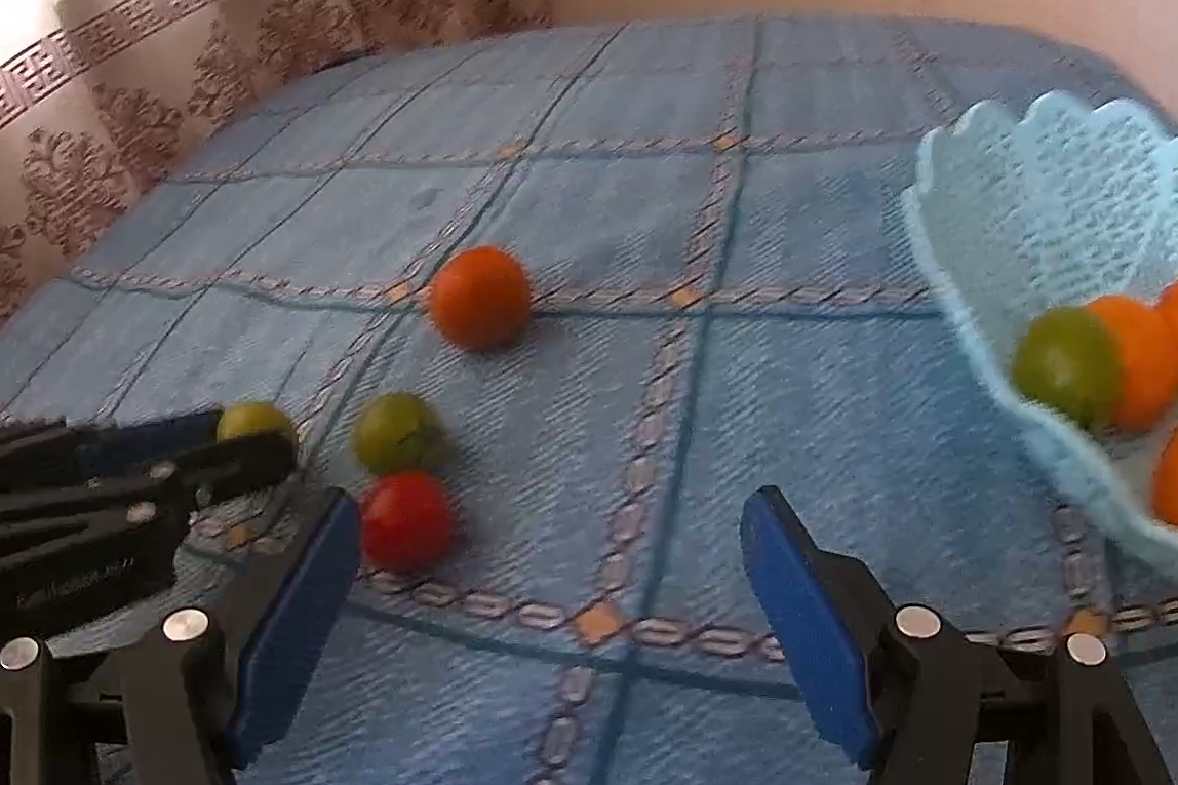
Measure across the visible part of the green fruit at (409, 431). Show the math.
Real span ≈ 2.8 cm
Opposite edges: (353, 438), (442, 427)
Span in the image = √((442 − 353)² + (438 − 427)²) = 90 px
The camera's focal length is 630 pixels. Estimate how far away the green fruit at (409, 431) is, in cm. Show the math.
Distance from the camera = focal length × real span / span in the image = 630 × 2.8 / 90 = 19.6 cm
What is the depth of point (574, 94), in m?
0.406
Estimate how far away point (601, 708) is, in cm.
13.0
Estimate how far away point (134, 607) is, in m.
0.174
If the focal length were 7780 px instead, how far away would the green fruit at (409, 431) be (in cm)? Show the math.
Distance from the camera = focal length × real span / span in the image = 7780 × 2.8 / 90 = 242.0 cm
